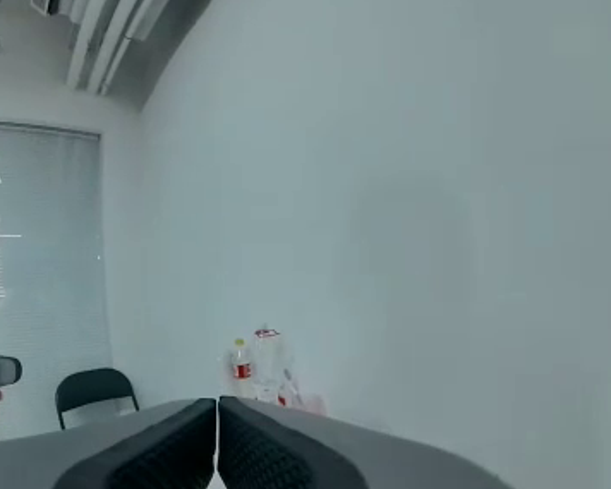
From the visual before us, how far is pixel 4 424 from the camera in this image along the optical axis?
57.7 centimetres

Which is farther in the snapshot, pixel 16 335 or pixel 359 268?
pixel 16 335

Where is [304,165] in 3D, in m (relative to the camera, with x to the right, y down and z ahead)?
(0.003, -0.220, 0.730)

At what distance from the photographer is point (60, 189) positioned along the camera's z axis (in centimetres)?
116.4

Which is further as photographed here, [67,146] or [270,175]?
[67,146]

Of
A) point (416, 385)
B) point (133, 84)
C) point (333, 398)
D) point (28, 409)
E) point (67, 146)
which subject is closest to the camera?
point (416, 385)

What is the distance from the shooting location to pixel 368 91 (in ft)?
2.02

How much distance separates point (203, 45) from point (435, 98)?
121.1 centimetres

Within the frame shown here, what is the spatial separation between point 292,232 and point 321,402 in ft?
1.56

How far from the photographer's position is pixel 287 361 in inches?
27.59

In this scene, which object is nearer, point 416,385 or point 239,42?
point 416,385

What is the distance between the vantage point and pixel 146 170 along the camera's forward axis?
148.7 cm

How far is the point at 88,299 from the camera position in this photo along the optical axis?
3.885 ft

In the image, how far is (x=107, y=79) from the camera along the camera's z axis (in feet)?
4.50

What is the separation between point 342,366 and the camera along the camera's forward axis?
627mm

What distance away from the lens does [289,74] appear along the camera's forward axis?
0.77 m

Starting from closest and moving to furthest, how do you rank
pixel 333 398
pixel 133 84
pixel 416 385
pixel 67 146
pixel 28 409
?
pixel 416 385
pixel 333 398
pixel 28 409
pixel 67 146
pixel 133 84

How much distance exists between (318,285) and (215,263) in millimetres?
465

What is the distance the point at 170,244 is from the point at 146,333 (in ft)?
2.16

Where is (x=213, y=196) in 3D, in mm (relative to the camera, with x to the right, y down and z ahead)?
(-356, -198, 981)

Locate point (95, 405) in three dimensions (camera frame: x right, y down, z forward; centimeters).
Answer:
(-117.7, 96.2, 100.3)

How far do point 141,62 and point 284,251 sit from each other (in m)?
2.36

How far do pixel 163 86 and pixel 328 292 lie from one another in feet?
5.50
